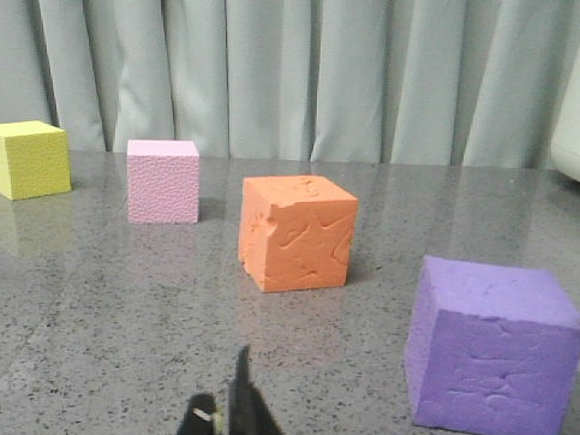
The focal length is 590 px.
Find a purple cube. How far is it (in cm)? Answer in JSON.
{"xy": [496, 341], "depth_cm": 24.4}
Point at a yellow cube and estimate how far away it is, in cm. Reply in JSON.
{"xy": [25, 156], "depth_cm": 54.9}
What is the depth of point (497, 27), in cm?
67.3
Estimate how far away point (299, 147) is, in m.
0.746
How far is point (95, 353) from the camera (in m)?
0.316
